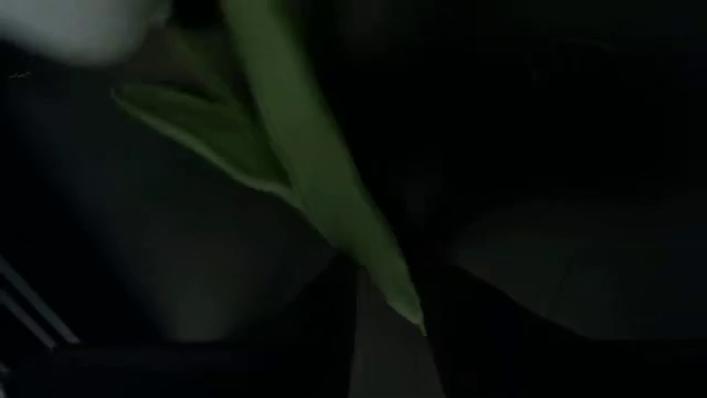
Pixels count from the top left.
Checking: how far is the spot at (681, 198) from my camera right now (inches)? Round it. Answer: 3 in
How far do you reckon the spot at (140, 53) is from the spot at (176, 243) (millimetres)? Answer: 59 mm
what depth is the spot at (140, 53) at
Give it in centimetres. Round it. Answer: 8 cm
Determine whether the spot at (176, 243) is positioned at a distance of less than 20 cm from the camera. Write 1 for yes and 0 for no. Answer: 1
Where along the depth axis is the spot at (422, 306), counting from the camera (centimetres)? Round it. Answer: 10 cm
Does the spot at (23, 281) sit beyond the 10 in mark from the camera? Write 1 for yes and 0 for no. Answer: 0
